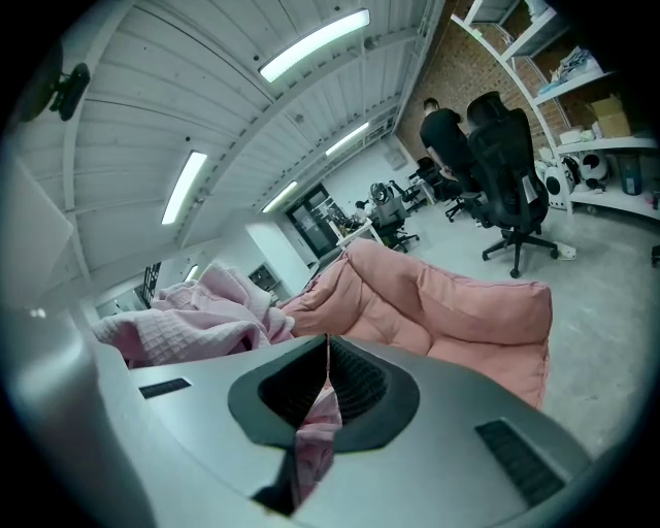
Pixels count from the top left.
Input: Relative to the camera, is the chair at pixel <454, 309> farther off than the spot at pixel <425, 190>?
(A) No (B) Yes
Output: A
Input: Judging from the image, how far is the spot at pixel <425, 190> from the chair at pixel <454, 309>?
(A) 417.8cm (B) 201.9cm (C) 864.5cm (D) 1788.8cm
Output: A
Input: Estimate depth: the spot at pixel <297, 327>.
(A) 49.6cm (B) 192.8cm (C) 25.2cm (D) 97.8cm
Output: A
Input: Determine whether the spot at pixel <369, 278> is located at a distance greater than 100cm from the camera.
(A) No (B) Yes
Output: A
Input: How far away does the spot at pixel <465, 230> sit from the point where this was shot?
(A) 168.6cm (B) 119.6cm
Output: A
